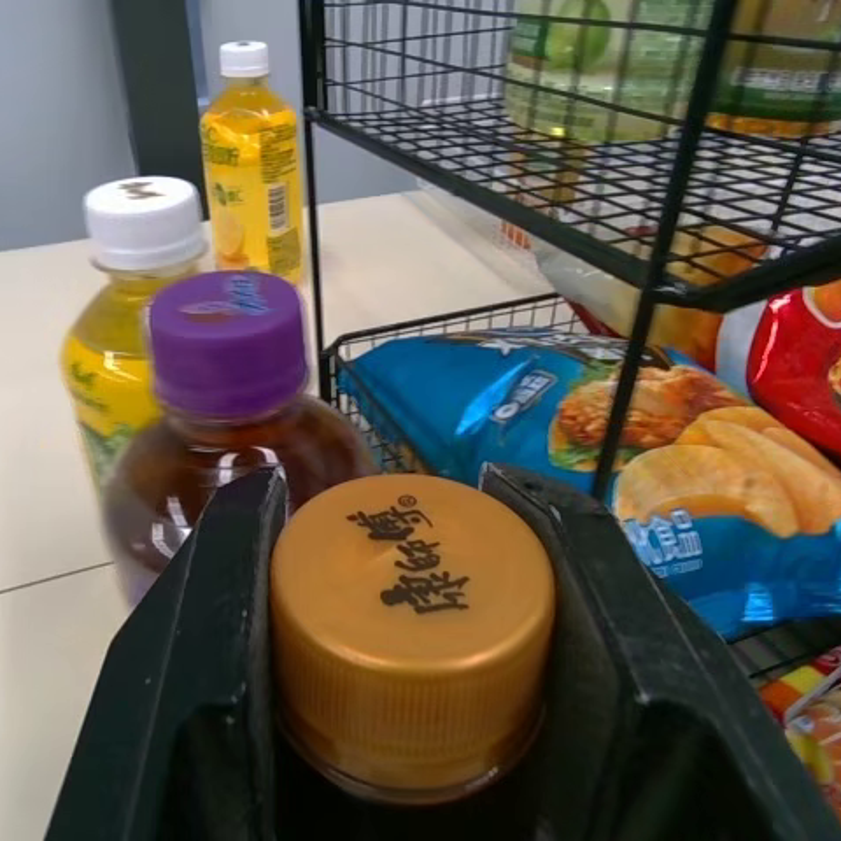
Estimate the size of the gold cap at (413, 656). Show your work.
Actual size: about 3.6 cm
Edge pixels: (413, 475), (413, 798)
Apparent size = 798 - 475 = 323 px
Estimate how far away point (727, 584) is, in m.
0.18
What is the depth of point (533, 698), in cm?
6.6
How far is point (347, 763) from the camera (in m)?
0.07
